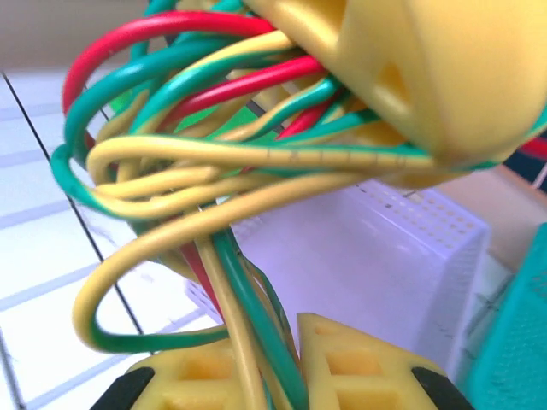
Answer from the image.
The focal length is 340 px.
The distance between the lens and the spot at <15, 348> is 0.287 metres.
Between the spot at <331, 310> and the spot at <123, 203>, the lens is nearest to the spot at <123, 203>.
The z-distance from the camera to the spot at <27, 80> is 0.538 metres.
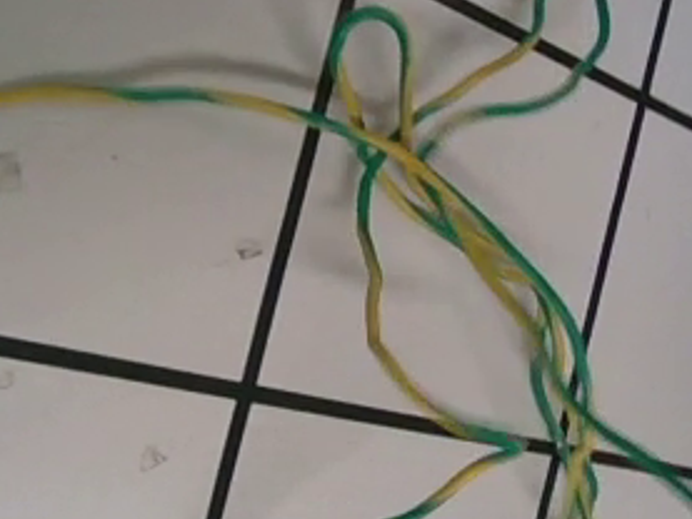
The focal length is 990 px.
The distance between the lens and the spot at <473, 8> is 0.239 metres.
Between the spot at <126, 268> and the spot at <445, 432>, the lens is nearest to the spot at <126, 268>.
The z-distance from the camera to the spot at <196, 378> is 0.208 metres.
